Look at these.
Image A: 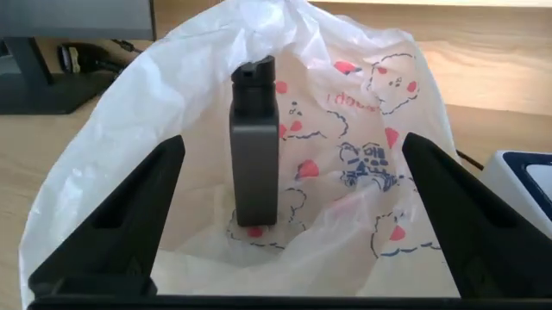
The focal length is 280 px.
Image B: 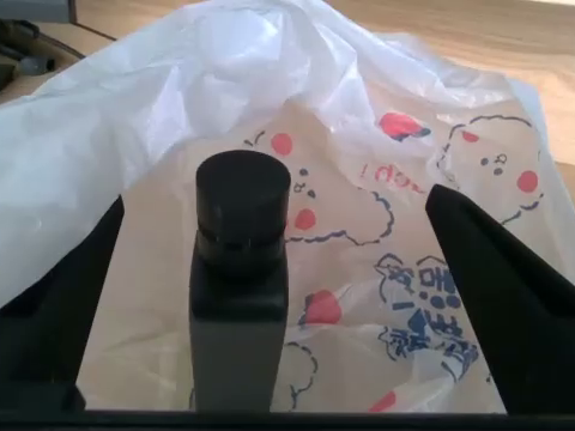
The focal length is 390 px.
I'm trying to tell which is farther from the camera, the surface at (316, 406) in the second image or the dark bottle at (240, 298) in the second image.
surface at (316, 406) in the second image
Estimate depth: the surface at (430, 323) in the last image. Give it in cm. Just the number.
22.5
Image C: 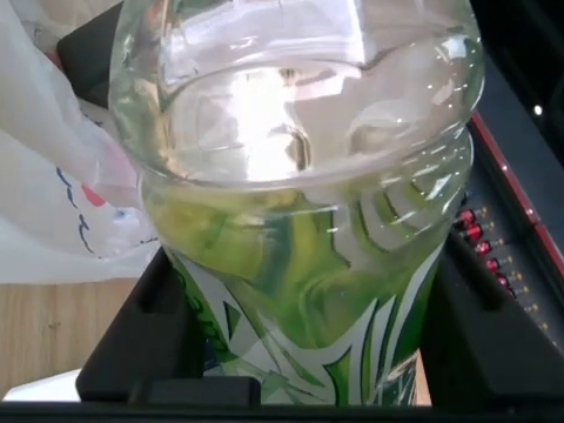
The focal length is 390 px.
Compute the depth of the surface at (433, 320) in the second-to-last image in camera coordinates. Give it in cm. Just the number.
22.6
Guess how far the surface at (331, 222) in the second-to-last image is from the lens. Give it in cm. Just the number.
27.9
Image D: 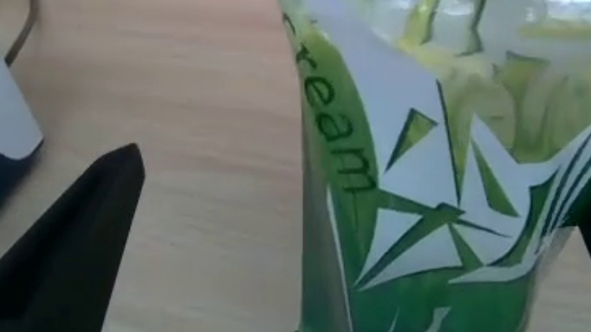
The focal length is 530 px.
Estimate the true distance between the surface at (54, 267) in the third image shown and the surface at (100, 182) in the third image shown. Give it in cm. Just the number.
8.7
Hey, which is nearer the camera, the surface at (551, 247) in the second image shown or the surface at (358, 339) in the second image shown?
surface at (551, 247) in the second image shown
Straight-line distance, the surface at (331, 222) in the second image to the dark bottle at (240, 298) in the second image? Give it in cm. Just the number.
16.5
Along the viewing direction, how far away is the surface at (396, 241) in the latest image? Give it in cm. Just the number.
8.7
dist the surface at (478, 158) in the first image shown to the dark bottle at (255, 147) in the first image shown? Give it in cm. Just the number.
29.8
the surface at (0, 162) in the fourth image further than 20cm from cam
yes
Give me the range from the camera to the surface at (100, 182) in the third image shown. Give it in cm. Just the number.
20.5
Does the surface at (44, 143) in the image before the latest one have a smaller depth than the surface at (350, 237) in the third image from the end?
yes
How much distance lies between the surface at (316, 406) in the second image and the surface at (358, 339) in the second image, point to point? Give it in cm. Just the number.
4.5
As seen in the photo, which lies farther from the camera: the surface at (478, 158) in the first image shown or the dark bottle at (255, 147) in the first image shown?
surface at (478, 158) in the first image shown
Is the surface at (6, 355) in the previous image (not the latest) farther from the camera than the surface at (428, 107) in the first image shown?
no
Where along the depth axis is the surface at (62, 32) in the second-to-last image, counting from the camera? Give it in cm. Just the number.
25.0
